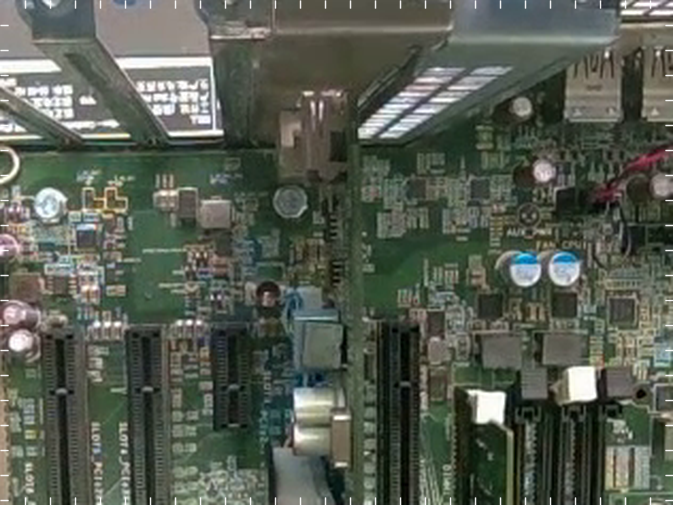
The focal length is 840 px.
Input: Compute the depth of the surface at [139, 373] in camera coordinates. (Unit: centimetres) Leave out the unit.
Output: 20.2
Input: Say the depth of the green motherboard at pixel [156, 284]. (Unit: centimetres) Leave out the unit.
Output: 20.3
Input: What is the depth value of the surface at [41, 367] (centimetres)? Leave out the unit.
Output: 19.8
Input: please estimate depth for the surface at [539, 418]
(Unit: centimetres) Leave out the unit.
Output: 21.2
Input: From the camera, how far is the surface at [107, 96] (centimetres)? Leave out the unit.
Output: 13.6
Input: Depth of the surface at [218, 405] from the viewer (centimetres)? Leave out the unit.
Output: 20.3
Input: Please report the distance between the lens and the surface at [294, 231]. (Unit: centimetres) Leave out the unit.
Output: 20.7
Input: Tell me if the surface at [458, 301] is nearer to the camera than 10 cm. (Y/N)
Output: N
